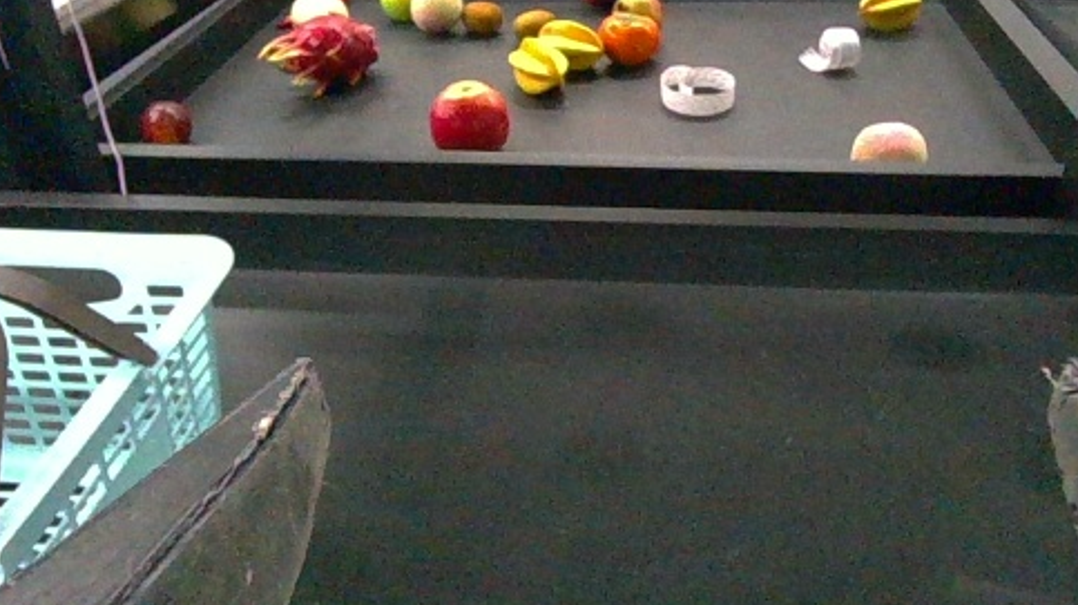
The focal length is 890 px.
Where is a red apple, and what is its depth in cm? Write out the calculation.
Position in the image: (469, 117)
Endpoints: (429, 114), (507, 114)
Apparent span = 507 − 429 = 78 px
Physical span ≈ 9.0 cm
Distance = focal length × physical span / apparent span = 890 × 9.0 / 78 = 102.7 cm
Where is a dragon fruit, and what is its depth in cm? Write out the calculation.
Position in the image: (324, 50)
Endpoints: (282, 68), (375, 37)
Apparent span = √((375 − 282)² + (68 − 37)²) = 98 px
Physical span ≈ 13.2 cm
Distance = focal length × physical span / apparent span = 890 × 13.2 / 98 = 119.9 cm
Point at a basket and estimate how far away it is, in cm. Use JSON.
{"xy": [97, 418], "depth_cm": 46.6}
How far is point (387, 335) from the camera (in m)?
0.788
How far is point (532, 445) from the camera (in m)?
0.676
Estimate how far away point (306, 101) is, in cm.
118.6
